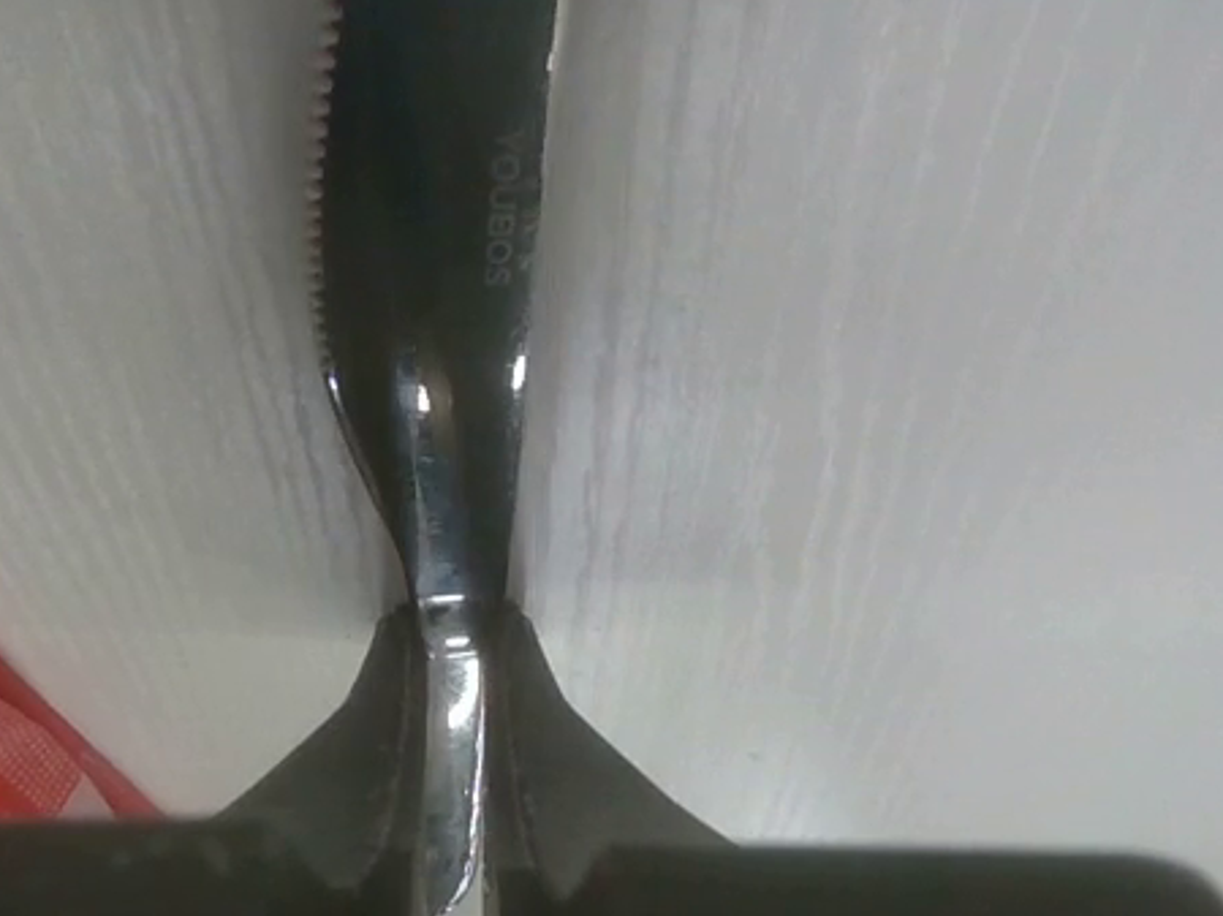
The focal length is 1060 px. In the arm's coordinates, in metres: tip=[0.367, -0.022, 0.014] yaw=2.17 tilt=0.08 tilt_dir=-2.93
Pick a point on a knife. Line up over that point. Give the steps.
Knife: pixel (436, 183)
Where the gripper would land: (452, 631)
Error right in the image ≈ -0.001 m
Error up in the image ≈ 0.073 m
Image right, in the arm's axes = (cos(yaw), sin(yaw)) = (cos(2.17), sin(2.17)) = (-0.564, 0.826)
Image up, in the arm's axes = (-sin(yaw), cos(yaw)) = (-0.826, -0.564)
Move = error right × image right + error up × image up = -0.001 × (-0.564, 0.826) + 0.073 × (-0.826, -0.564) = (-0.060, -0.042) m
New position = tip + move = (0.367, -0.022) + (-0.060, -0.042) = (0.307, -0.064) m
Length of the move = √((-0.060)² + (-0.042)²) = 0.073 m
Lined up already (within 0.02 m)? 0.073 ≥ 0.02, so no
